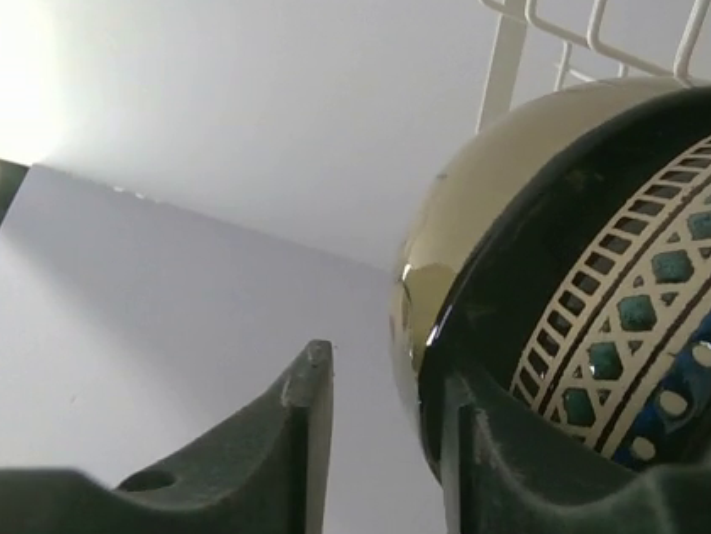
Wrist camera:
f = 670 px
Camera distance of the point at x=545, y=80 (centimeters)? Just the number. 38.5
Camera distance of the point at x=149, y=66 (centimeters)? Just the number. 55.1
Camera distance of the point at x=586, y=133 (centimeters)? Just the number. 12.4
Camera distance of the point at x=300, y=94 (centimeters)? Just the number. 50.7
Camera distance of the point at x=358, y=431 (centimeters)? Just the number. 77.8
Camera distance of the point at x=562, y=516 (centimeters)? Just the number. 4.5
